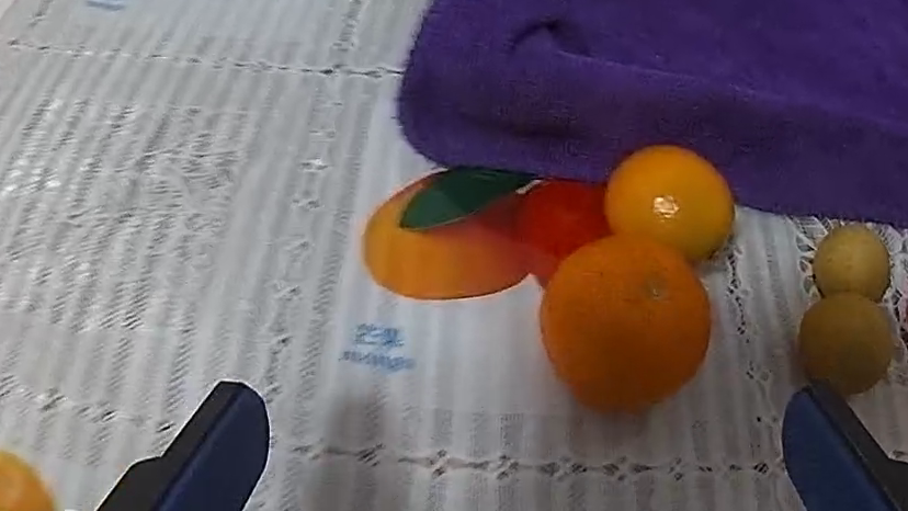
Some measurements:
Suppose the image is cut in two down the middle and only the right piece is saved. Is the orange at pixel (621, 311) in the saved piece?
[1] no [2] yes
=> [2]
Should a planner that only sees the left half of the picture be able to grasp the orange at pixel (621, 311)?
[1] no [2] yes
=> [1]
